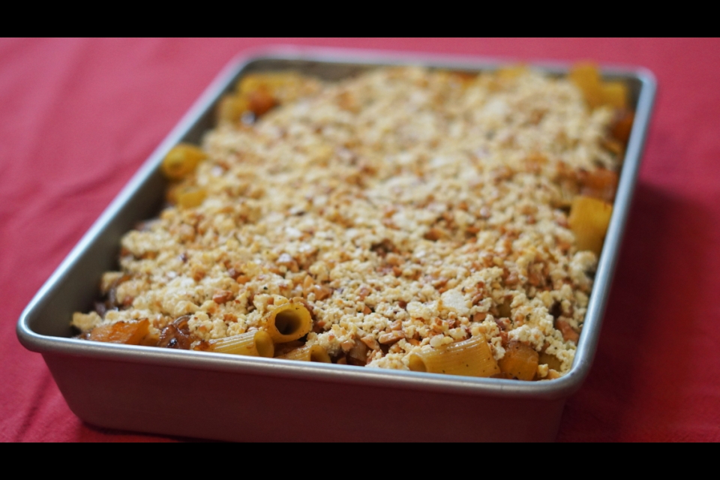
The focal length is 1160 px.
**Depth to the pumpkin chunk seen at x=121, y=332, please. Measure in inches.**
about 20.3 in

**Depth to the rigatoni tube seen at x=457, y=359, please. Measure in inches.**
about 19.6 in

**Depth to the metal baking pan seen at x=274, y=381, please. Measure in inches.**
about 19.1 in

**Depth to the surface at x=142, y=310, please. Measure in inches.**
about 21.3 in

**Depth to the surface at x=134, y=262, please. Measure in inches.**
about 22.7 in

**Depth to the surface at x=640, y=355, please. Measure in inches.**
about 22.7 in

